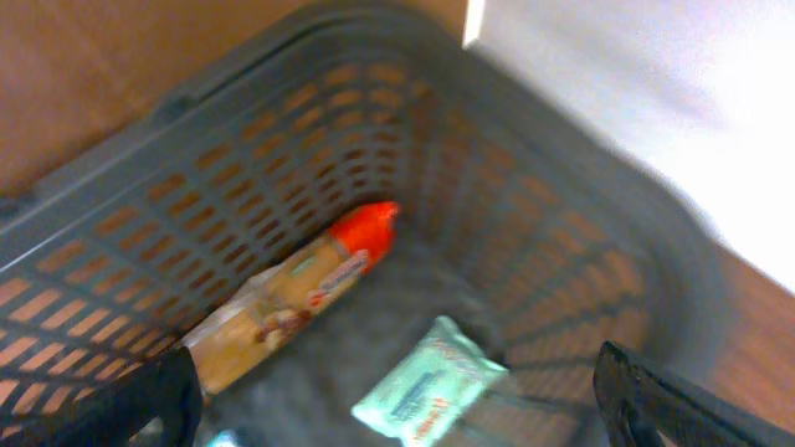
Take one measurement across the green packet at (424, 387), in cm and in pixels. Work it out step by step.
True size ≈ 7.2 cm
Edge pixels: (399, 364), (457, 418)
Size in the image = √((457 − 399)² + (418 − 364)²) = 79 px
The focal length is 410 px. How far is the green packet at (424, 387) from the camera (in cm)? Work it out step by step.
Distance = focal length × true size ÷ size in the image = 410 × 7.2 ÷ 79 = 37.4 cm
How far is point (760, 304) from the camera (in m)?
0.467
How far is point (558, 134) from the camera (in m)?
0.231
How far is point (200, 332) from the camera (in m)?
0.355
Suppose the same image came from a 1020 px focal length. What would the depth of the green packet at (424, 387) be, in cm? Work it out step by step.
Distance = focal length × true size ÷ size in the image = 1020 × 7.2 ÷ 79 = 93.0 cm
